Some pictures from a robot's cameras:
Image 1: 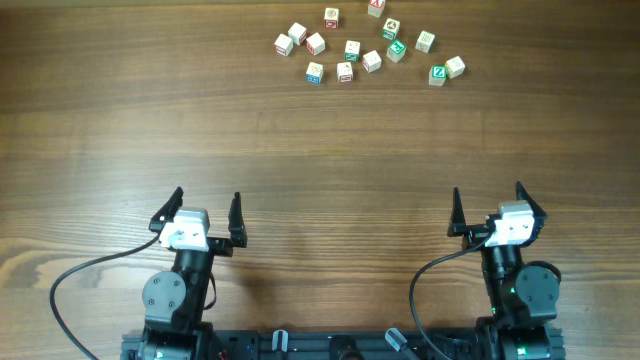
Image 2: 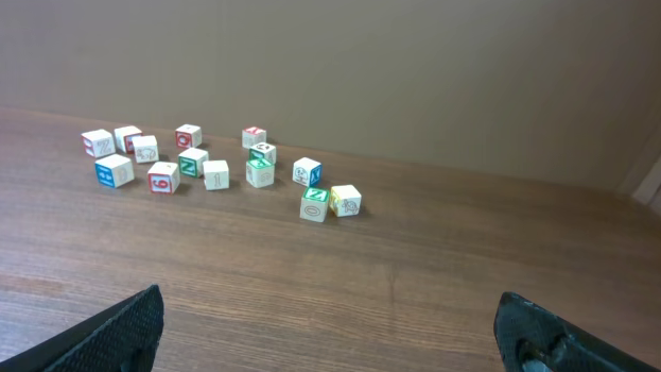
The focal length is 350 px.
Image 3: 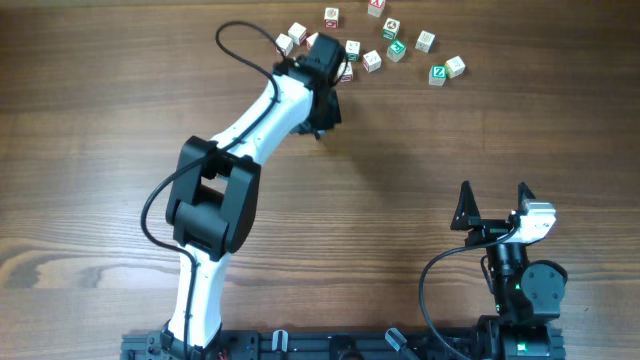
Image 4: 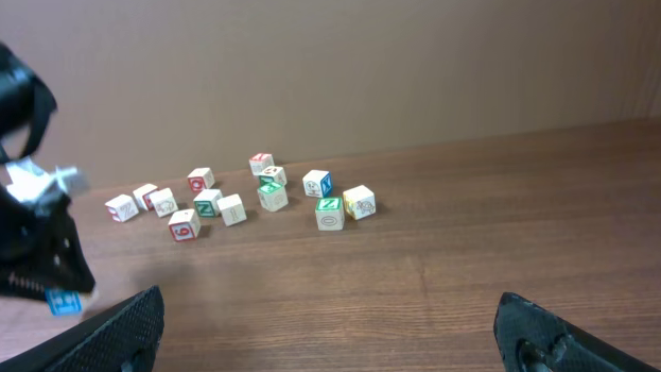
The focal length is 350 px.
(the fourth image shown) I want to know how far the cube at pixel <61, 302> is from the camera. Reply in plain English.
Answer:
Looks like 13.3 in.
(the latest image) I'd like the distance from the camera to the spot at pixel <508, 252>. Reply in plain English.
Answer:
Depth: 14.0 in.
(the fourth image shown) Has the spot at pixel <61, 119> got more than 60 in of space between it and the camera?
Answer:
No.
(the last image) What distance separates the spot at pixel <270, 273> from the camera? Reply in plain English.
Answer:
The depth is 15.0 in.
